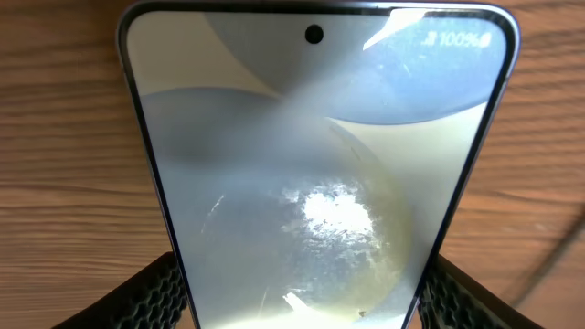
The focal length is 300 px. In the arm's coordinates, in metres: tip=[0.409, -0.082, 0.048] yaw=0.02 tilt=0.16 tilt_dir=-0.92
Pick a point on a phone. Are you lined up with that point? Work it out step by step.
Phone: at (315, 105)
Spot straight below the gripper: (290, 270)
Gap right in the picture ~ 0.005 m
Gap up in the picture ~ 0.058 m
Picture right, in the arm's axes = (cos(yaw), sin(yaw)) = (cos(0.02), sin(0.02)) = (1.000, 0.020)
Picture up, in the arm's axes = (-sin(yaw), cos(yaw)) = (-0.020, 1.000)
Move = gap right * picture right + gap up * picture up = 0.005 * (1.000, 0.020) + 0.058 * (-0.020, 1.000) = (0.004, 0.058) m
Goal = tip + move = (0.409, -0.082) + (0.004, 0.058) = (0.413, -0.024) m
Length of the move = sqrt(0.004**2 + 0.058**2) = 0.058 m
Lined up (within 0.02 m)? 0.058 >= 0.02, so no
